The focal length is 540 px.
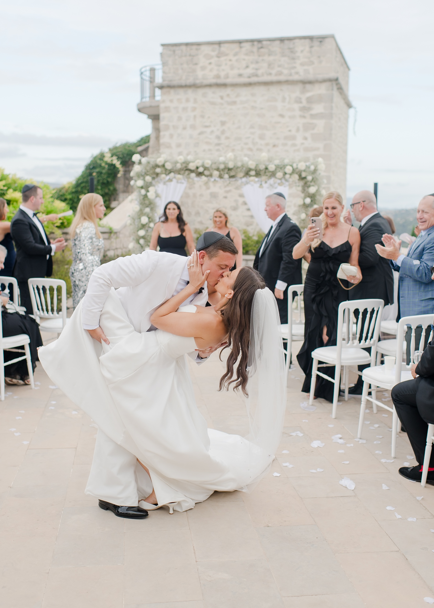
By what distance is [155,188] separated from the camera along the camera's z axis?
1132 cm

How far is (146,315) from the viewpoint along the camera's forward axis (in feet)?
9.29

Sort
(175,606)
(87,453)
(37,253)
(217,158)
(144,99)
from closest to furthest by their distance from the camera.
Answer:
(175,606), (87,453), (37,253), (217,158), (144,99)

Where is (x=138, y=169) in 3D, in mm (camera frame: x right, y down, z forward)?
(-1601, -2742, 10908)

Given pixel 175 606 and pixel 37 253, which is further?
pixel 37 253

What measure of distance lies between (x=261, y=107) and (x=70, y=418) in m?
13.6

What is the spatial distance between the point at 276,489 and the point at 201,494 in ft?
1.55

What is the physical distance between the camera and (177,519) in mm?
2786

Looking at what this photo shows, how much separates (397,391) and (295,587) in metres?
1.46

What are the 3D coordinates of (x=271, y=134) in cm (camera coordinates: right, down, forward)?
(162, -498, 1579)

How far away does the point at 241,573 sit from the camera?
2.31 m

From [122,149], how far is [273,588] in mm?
19128

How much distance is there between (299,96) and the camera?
15.6 metres

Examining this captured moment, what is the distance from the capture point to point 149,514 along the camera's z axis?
284 cm

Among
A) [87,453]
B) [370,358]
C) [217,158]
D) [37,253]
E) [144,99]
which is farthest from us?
[144,99]

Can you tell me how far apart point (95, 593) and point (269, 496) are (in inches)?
47.6

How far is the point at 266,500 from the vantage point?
3008 mm

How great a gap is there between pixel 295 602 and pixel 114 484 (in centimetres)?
113

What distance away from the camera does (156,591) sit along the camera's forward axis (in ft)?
7.11

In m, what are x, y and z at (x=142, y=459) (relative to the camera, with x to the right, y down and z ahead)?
(-0.39, 0.81, 2.79)

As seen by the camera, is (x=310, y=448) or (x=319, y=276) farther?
(x=319, y=276)

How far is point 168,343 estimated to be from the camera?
8.92ft
